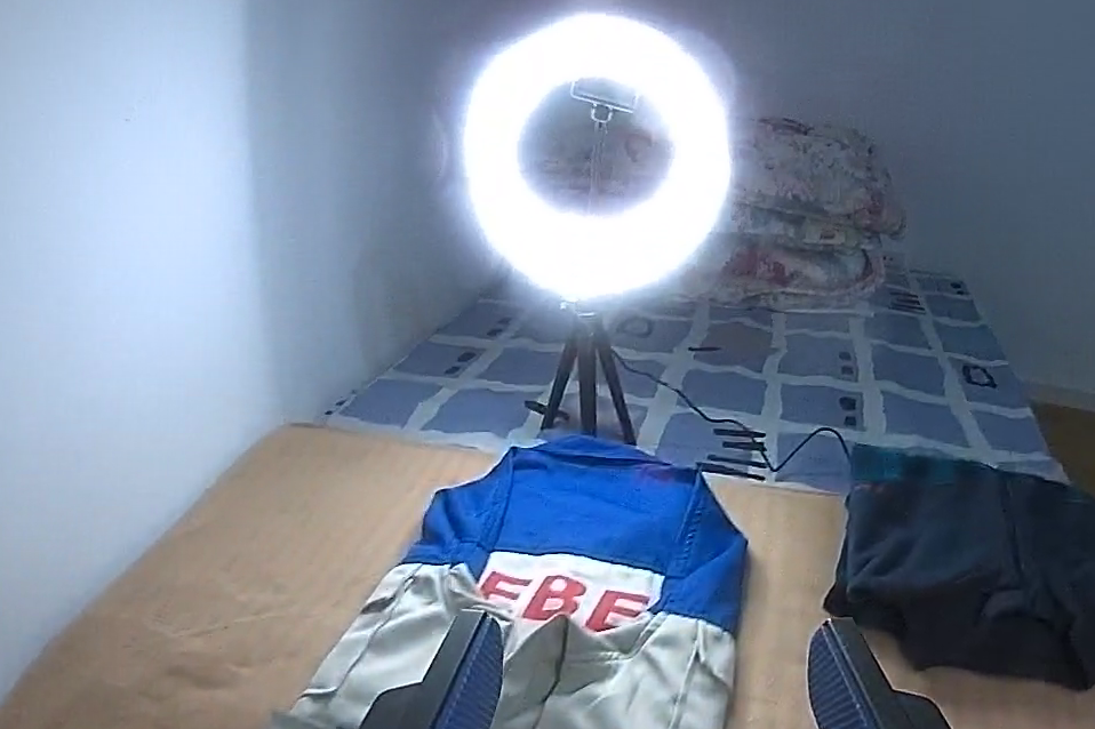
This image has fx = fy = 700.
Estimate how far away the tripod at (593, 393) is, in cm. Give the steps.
Real span: about 12.2 cm
Opposite edges: (586, 434), (605, 329)
Span in pixels = sqrt((605 - 586)^2 + (434 - 329)^2) = 107 px
Depth = focal length * real span / span in pixels = 700 * 12.2 / 107 = 79.8 cm
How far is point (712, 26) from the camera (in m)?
1.458
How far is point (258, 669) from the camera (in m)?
0.508
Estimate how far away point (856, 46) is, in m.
1.402
